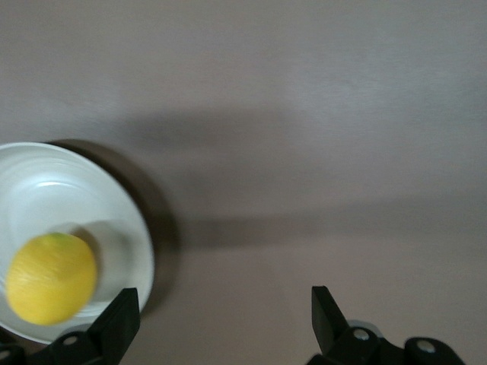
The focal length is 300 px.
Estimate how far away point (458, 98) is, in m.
0.228
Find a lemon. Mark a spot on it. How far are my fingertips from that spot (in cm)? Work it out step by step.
Where the fingertips would meet: pixel (225, 290), depth ≈ 16.4 cm
Lemon: pixel (51, 275), depth ≈ 23.2 cm
Forward = object depth - fingertip depth = 23.2 - 16.4 = 6.8 cm
Right of the fingertips ≈ -14.3 cm
Down from the fingertips ≈ 1.3 cm
Straight-line distance = sqrt(forward^2 + right^2 + down^2) = sqrt(6.8^2 + (-14.3)^2 + 1.3^2) = 15.9 cm
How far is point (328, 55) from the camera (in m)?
0.230
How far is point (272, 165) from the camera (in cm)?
25.4
